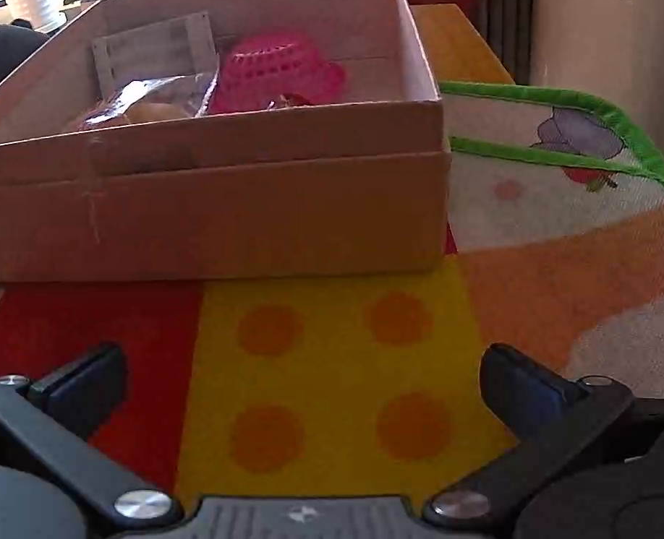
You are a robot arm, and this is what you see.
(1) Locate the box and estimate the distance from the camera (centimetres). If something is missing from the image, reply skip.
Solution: x=210, y=209, 17.2 cm
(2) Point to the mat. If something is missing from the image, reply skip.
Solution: x=622, y=238
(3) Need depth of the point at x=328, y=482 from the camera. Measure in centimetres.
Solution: around 13.8 cm
